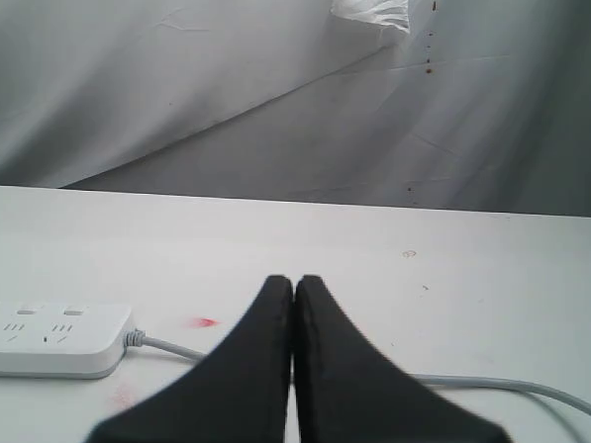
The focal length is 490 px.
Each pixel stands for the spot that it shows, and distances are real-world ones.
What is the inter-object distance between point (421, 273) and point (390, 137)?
1.736 ft

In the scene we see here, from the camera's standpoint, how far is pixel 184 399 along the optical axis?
0.06 m

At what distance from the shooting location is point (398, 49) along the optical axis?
955 millimetres

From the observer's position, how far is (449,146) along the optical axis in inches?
40.95

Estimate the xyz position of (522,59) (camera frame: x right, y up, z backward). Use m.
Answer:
(0.444, 0.318, -0.959)

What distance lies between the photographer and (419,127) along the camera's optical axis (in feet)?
3.35

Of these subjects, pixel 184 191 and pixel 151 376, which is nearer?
pixel 151 376

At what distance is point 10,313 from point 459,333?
410mm

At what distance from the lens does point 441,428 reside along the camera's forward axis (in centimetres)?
5.7

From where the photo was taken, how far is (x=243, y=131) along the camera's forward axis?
1036 millimetres

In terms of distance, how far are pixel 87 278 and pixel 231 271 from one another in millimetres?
160

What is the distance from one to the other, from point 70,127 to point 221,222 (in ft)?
1.87

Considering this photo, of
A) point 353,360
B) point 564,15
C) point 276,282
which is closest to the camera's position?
point 353,360

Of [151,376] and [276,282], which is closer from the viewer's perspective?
[276,282]

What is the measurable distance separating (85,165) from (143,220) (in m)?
0.49

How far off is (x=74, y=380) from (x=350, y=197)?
2.539 ft

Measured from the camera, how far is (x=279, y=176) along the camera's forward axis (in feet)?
3.54

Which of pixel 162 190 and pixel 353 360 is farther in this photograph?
pixel 162 190

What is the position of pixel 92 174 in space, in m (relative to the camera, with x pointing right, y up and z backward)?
(-0.456, 0.106, -1.090)

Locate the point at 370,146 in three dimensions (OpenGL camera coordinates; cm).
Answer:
(16.1, 16.1, -104.4)

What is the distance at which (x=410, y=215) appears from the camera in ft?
2.31

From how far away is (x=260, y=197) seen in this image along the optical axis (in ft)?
3.62

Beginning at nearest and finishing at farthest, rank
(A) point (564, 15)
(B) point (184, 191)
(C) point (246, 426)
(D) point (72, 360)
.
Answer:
(C) point (246, 426) → (D) point (72, 360) → (A) point (564, 15) → (B) point (184, 191)
